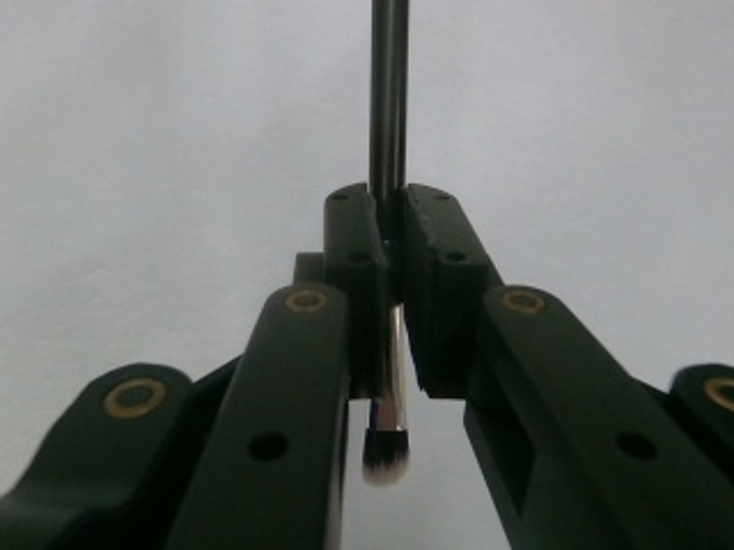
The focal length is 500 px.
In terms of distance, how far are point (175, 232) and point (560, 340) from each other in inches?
4.78

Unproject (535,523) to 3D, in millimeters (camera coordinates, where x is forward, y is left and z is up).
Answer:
(64, -22, -32)

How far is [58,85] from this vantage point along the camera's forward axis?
0.151 metres

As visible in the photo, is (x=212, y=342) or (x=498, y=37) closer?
(x=212, y=342)

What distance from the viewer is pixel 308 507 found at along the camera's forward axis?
0.047 metres

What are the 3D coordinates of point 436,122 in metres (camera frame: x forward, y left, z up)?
(0.172, -0.024, 0.053)

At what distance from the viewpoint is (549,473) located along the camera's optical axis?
2.32 inches

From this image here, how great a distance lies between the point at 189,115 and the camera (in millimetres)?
157

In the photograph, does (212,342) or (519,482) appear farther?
(212,342)

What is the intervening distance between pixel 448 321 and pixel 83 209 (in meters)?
0.122

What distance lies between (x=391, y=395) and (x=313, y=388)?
0.039 metres

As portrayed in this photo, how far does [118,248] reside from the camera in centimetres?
14.9

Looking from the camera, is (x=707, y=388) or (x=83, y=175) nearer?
(x=707, y=388)

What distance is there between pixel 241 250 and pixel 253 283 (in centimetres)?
1.1

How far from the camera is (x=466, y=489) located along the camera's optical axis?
16.0 centimetres

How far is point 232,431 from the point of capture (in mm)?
55

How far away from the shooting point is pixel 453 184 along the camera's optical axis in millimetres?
171
